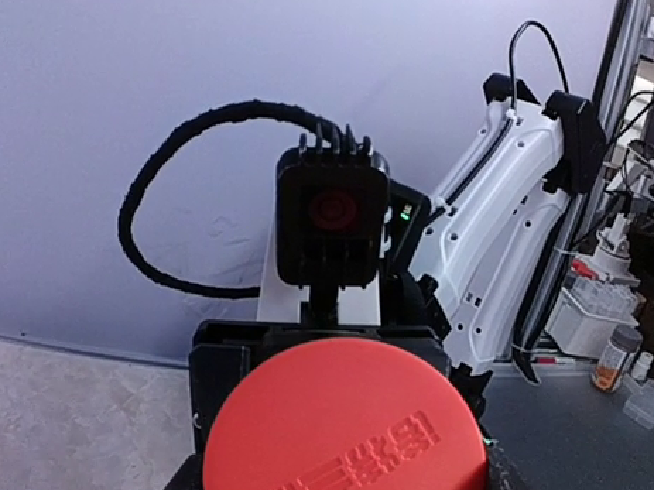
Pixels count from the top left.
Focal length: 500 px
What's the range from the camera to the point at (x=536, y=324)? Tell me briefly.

Looks like 74 centimeters.

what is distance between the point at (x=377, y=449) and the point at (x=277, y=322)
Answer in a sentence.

I get 12 centimeters.

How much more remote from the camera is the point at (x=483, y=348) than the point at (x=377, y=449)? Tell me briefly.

Something like 37 centimeters.

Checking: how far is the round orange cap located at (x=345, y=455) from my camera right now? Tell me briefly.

Somewhere near 8 centimeters.

